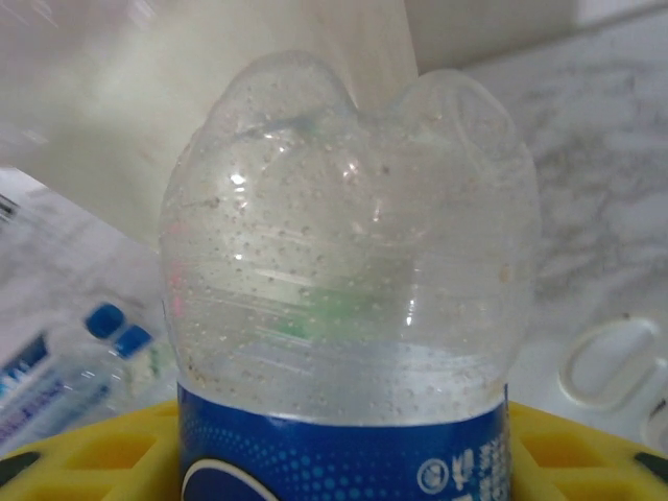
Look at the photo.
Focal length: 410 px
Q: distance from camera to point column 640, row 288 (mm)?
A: Depth: 251mm.
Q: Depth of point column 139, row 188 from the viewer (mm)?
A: Roughly 188mm.
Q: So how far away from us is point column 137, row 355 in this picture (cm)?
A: About 31.5cm.
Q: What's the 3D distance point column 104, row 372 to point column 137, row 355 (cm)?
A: The distance is about 5.1cm.
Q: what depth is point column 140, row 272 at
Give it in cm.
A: 46.2cm, roughly.
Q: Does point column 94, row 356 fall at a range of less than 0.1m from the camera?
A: No.
